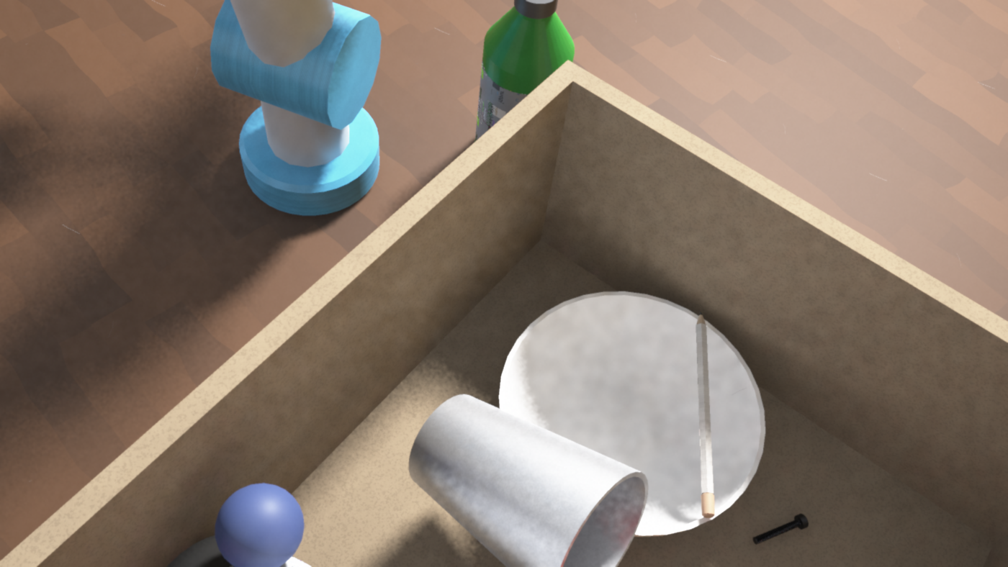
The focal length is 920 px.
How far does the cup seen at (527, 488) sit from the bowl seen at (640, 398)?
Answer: 7.4 inches
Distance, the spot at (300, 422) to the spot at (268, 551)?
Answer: 4.0 inches
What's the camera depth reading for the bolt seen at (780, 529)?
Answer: 23.4 inches
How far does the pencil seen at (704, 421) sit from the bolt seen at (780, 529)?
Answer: 3.7 inches
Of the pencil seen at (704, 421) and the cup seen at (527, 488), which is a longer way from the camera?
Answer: the pencil
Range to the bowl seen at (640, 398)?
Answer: 25.2 inches
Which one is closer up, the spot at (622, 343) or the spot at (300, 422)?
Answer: the spot at (300, 422)
